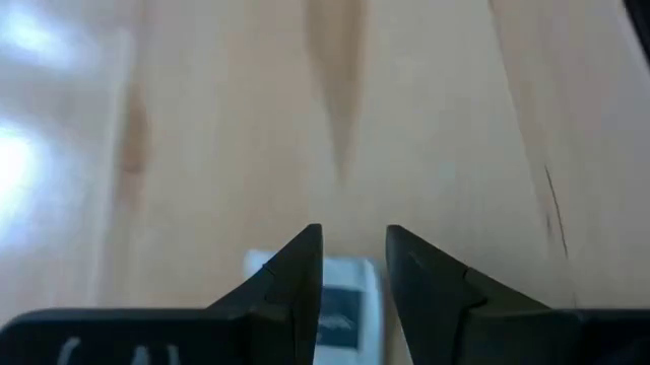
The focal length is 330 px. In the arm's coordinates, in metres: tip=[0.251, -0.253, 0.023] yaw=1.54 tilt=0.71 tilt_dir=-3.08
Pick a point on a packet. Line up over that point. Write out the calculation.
Packet: at (340, 303)
Where the gripper would land: (357, 254)
Gap right in the picture ≈ -0.007 m
Gap up in the picture ≈ -0.019 m
Picture right, in the arm's axes = (cos(yaw), sin(yaw)) = (cos(1.54), sin(1.54)) = (0.031, 1.000)
Picture up, in the arm's axes = (-sin(yaw), cos(yaw)) = (-1.000, 0.031)
Move = gap right × picture right + gap up × picture up = -0.007 × (0.031, 1.000) + (-0.019) × (-1.000, 0.031) = (0.019, -0.008) m
Target = tip + move = (0.251, -0.253) + (0.019, -0.008) = (0.270, -0.261) m
Length of the move = √(0.019² + (-0.008)²) = 0.021 m
Lined up to begin with (within 0.02 m)? 0.021 ≥ 0.02, so no
